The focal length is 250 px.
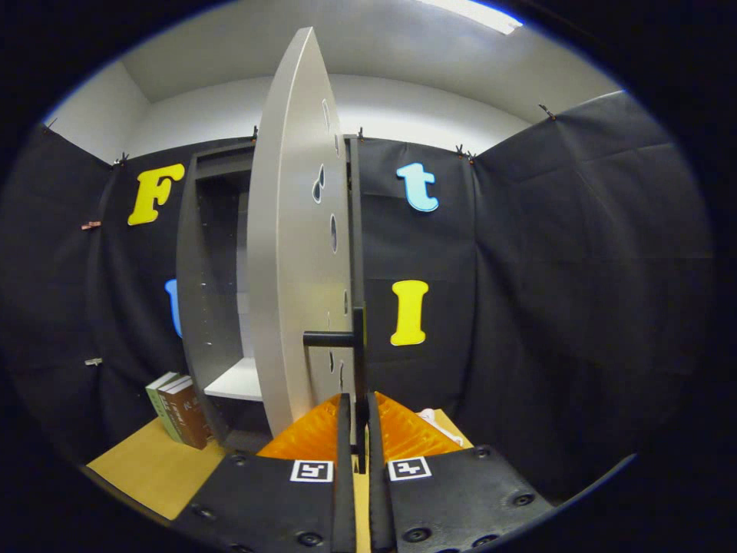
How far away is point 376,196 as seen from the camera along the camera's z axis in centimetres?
57.5

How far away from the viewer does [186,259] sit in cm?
25.6

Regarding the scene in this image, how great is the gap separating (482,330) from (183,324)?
0.689m

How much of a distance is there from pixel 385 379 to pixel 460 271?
1.283 feet

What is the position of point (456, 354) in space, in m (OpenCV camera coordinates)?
(0.258, 0.258, 0.655)

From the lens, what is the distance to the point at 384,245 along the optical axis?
59.0 centimetres

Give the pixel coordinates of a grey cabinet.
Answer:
(199,292)

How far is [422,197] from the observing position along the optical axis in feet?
1.932

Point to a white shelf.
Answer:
(237, 380)

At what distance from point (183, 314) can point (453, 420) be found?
2.963 feet

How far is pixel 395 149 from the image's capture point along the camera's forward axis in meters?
0.574

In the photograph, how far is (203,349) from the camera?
0.277 meters

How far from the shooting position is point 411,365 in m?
0.629

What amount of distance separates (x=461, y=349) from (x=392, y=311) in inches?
10.25

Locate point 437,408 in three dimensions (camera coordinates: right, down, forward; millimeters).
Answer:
(227, 483, 662)

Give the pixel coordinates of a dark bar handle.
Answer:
(358, 346)

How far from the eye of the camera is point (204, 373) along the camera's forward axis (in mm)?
270
